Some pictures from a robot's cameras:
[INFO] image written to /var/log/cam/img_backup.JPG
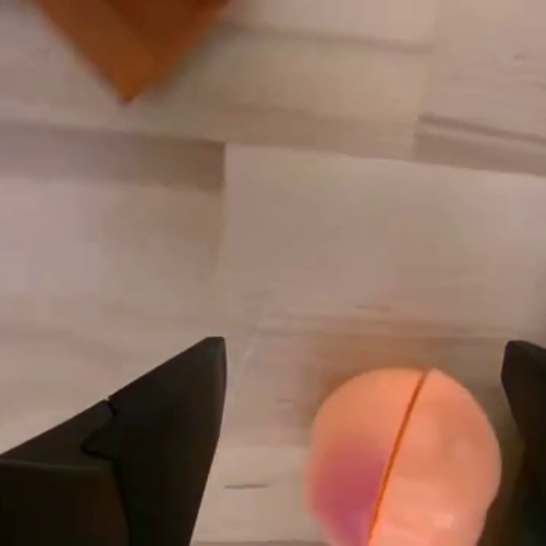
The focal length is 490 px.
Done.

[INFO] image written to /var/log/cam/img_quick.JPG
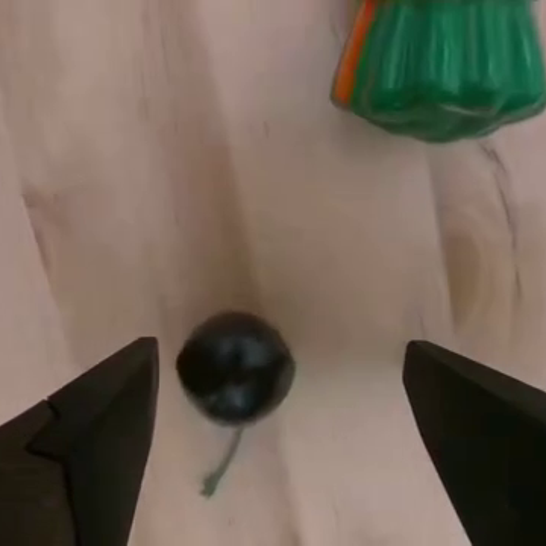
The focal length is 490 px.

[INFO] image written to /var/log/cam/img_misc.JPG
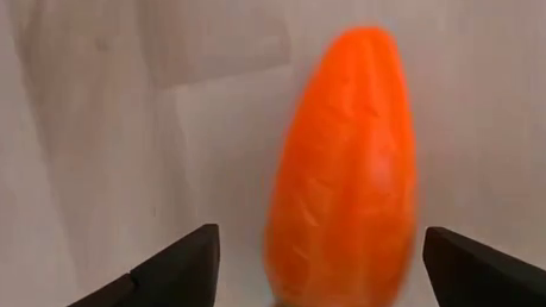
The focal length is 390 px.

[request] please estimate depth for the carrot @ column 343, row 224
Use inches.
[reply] approx. 3.6 inches
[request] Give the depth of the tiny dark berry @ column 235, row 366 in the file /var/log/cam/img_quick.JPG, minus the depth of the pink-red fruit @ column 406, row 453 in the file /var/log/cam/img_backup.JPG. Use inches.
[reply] -0.9 inches
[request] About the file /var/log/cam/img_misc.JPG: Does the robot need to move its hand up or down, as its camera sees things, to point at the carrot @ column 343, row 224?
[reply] up
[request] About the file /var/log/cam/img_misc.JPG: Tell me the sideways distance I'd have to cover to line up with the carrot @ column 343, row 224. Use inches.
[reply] 0.2 inches to the right
